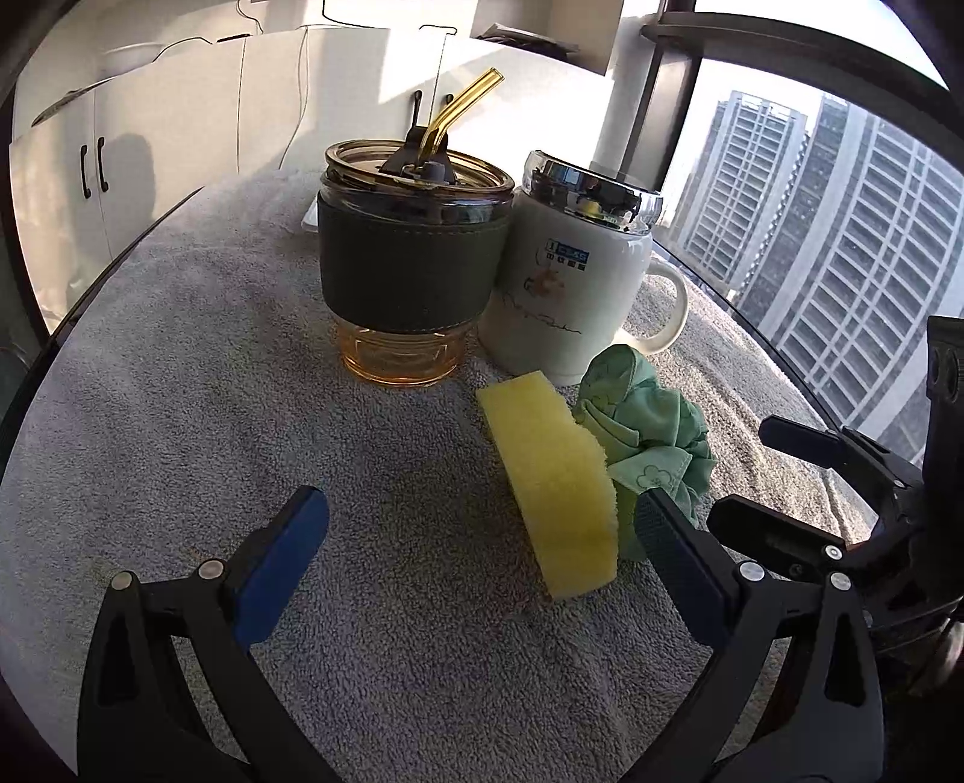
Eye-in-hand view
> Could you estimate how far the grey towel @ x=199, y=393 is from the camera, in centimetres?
I'd say 15.8 cm.
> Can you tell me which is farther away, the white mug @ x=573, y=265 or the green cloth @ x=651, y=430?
The more distant is the white mug.
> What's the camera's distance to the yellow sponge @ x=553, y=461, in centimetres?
Close to 9.9 cm.
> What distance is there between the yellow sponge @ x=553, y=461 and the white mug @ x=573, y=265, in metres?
roughly 0.103 m
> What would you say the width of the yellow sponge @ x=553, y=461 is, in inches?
I'd put it at 1.0 in.
